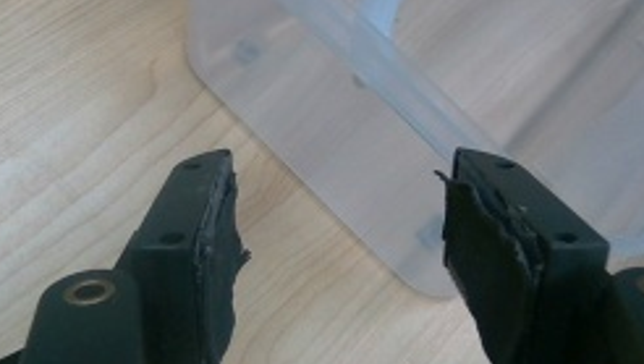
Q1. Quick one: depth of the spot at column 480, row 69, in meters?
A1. Approximately 0.295 meters.

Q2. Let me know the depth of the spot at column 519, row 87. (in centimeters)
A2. I'd estimate 29.7 centimeters.

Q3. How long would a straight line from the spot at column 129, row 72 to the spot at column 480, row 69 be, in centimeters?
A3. The distance is about 17.2 centimeters.

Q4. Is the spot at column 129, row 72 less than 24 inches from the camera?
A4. yep

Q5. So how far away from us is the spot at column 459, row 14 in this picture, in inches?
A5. Close to 12.0 inches.

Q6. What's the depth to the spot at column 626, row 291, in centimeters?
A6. Close to 7.2 centimeters.

